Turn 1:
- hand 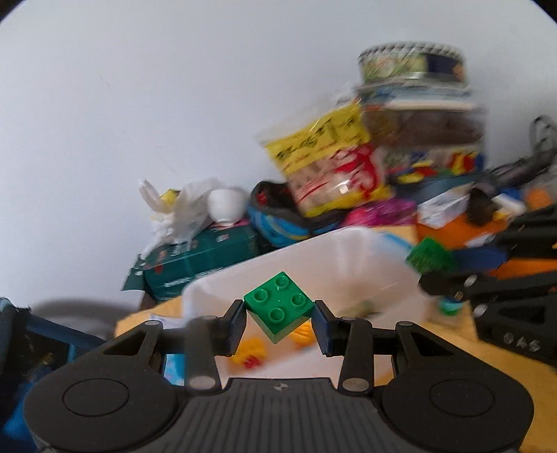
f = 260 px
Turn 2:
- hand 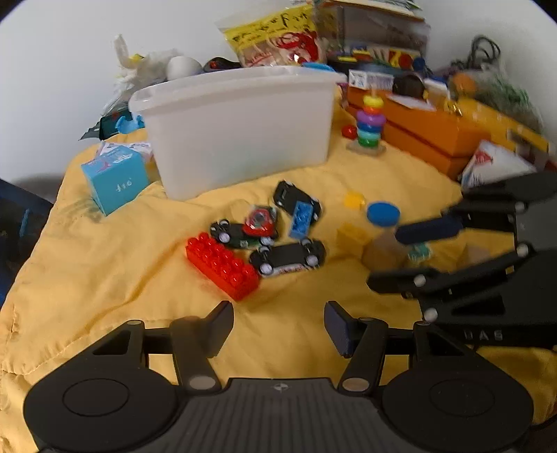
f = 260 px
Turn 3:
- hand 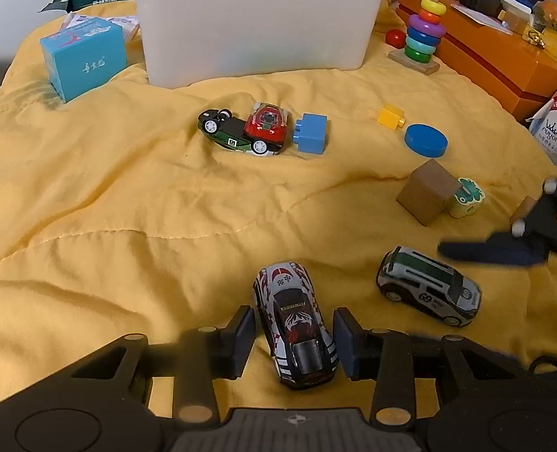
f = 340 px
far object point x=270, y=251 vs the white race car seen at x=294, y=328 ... Point x=270, y=251.
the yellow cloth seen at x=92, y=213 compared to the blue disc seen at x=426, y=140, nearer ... The yellow cloth.
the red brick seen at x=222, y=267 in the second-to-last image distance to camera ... 20.0 centimeters.
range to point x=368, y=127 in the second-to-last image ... 37.9 centimeters.
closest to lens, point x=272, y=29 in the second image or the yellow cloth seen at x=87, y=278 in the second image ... The yellow cloth seen at x=87, y=278 in the second image.
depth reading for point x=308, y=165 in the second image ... 36.1 centimeters.
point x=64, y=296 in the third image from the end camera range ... 66.2 centimeters.
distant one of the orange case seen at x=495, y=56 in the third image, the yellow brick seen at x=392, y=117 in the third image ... The orange case.
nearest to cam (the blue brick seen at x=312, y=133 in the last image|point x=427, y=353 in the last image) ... Point x=427, y=353 in the last image.
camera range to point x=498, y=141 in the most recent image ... 28.0 centimeters.
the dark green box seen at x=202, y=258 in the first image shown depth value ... 52.2 centimeters.
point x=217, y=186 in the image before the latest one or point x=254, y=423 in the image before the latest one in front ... Point x=254, y=423 in the image before the latest one.
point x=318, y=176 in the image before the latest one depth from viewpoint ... 34.3 centimeters.
